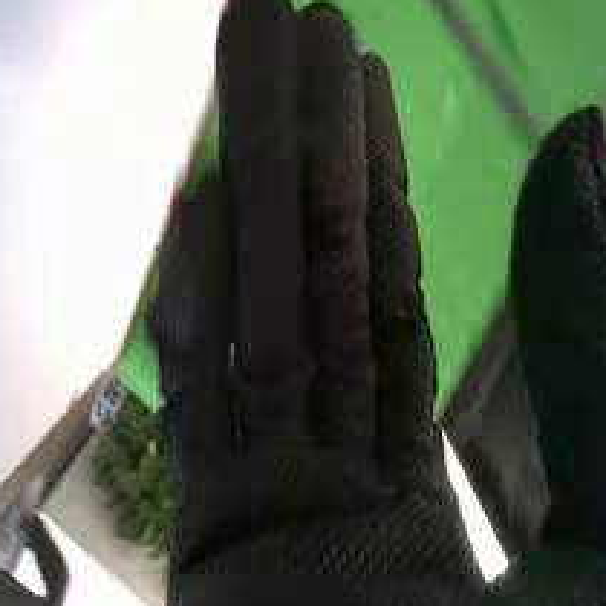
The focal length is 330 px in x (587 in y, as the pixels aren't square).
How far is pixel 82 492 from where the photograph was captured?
269.3 cm

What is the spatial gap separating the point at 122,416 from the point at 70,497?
51.1 centimetres

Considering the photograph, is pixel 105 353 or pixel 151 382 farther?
pixel 151 382

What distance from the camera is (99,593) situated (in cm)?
249.5

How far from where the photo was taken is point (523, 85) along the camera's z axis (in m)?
1.264

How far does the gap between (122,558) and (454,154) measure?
2.926 meters

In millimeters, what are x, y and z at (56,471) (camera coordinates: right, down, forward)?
(-1977, 761, 2582)

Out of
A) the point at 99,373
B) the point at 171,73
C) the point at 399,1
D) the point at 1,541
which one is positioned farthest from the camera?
the point at 1,541

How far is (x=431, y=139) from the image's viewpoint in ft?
3.926

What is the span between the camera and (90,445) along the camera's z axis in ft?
9.262

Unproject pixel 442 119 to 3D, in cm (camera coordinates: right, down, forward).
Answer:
(51.4, -37.9, 119.2)

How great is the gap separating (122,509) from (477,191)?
9.571 ft

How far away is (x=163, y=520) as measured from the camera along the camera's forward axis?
2.759 metres

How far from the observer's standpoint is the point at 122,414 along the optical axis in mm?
2761

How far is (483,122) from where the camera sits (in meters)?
1.198

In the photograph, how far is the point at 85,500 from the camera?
267.8 cm

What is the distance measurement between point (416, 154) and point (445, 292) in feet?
1.043

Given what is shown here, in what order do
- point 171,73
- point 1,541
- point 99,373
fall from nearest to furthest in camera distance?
point 171,73
point 99,373
point 1,541

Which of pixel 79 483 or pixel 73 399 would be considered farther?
pixel 79 483

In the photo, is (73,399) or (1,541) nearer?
(73,399)

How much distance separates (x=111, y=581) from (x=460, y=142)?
2.960 meters

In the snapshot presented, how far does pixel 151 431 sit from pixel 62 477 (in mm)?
716

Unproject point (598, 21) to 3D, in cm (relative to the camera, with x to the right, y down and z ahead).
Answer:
(110.8, -59.4, 121.7)
